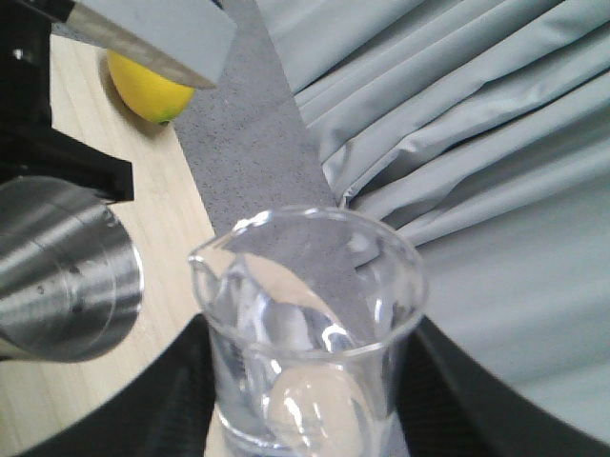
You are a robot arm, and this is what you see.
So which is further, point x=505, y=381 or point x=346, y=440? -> point x=505, y=381
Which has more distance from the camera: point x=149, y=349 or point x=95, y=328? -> point x=149, y=349
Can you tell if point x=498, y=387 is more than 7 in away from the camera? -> no
